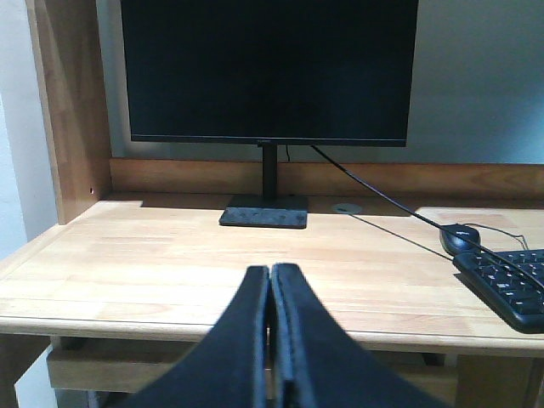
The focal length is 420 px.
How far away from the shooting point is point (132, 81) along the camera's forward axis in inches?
31.52

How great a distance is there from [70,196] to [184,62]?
13.59 inches

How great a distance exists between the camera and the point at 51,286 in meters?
0.599

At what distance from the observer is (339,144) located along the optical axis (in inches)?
31.52

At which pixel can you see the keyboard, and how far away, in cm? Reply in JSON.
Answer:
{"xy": [510, 290], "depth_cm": 54.5}

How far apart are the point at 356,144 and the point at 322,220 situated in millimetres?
167

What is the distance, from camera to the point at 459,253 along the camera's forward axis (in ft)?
2.275

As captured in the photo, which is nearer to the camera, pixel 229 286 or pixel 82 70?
pixel 229 286

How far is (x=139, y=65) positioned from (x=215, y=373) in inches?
31.84

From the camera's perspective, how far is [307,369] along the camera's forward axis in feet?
0.223

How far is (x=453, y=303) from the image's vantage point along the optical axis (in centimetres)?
56.9

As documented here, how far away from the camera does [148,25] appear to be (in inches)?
30.39

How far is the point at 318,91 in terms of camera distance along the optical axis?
0.784 metres

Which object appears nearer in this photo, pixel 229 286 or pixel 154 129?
pixel 229 286

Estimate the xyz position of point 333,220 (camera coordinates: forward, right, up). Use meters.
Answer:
(0.847, 0.122, -0.062)

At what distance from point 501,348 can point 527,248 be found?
1.011 ft

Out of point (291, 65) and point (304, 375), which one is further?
point (291, 65)

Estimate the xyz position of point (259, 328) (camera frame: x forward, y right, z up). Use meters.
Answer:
(0.083, -0.003, -0.027)
